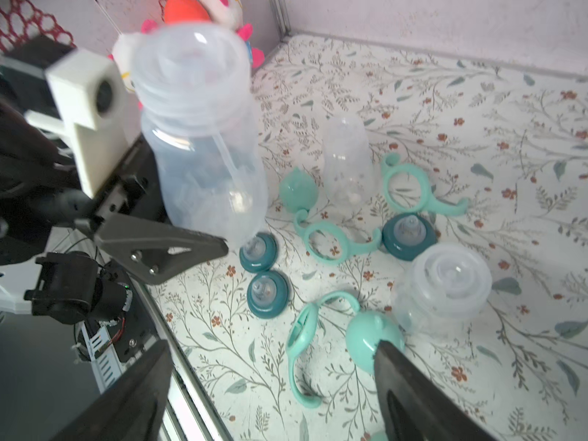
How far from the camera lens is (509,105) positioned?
0.44 metres

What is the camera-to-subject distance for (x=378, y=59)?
57.4 centimetres

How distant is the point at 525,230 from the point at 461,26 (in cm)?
40.4

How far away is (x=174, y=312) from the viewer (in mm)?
415

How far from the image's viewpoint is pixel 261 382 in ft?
1.11

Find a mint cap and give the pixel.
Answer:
(374, 340)

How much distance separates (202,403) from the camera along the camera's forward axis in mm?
343

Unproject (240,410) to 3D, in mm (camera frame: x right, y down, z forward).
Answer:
(-73, 237, 328)

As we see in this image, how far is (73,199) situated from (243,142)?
162 millimetres

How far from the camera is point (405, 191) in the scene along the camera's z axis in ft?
1.35

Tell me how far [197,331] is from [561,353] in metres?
0.45

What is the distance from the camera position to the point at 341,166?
339mm

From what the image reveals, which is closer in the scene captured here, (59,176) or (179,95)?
(179,95)

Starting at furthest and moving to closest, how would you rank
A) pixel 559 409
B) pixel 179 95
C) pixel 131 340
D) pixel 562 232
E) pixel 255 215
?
pixel 131 340 → pixel 562 232 → pixel 559 409 → pixel 255 215 → pixel 179 95

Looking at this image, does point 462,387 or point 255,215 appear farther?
point 462,387

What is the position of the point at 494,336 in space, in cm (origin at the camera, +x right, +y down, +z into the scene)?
(22.7, 12.3, 30.5)

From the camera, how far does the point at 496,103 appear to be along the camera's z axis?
0.44m

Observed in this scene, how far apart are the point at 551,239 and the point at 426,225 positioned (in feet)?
0.46
